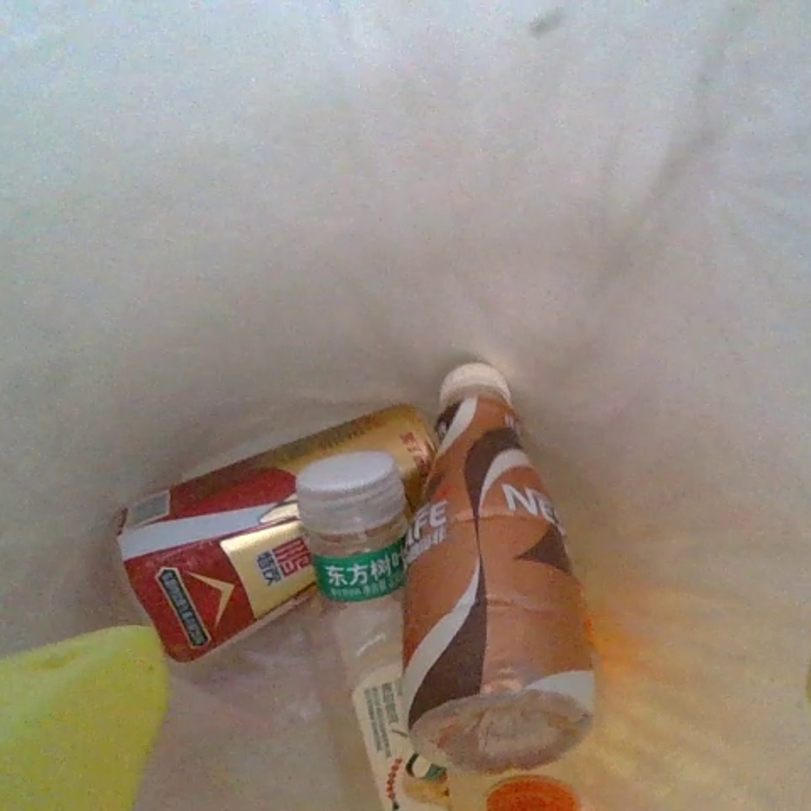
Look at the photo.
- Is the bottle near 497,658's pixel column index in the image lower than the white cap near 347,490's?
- no
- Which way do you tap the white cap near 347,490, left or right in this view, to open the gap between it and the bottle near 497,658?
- left
